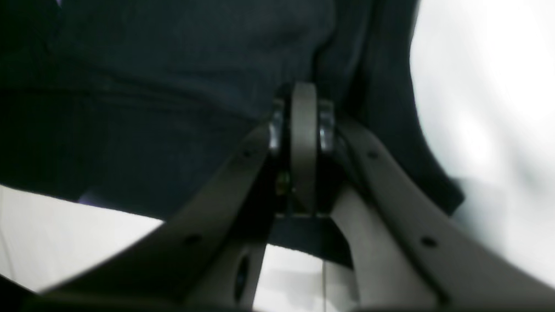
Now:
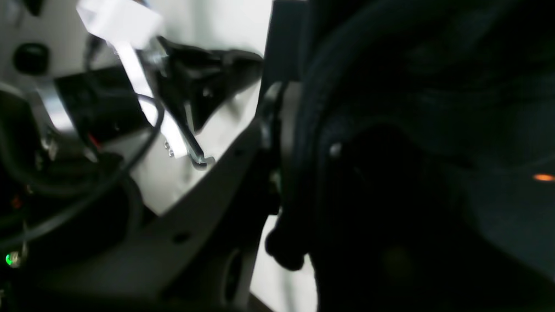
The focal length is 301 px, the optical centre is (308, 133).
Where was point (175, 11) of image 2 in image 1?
out of view
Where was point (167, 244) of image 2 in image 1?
on the gripper
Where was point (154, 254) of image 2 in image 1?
on the gripper
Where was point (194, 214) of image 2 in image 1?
on the gripper
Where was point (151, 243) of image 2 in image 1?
on the gripper
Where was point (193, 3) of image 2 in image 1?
out of view
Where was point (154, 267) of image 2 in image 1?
on the gripper
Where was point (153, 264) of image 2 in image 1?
on the gripper
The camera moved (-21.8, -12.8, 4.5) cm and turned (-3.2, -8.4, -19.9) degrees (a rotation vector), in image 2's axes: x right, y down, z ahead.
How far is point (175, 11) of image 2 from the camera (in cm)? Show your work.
In image 1: out of view, so can't triangulate
Depth ≈ 41.2 cm
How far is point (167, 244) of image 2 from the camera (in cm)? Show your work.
In image 1: it moves with the camera, so can't triangulate
Depth ≈ 5.5 cm
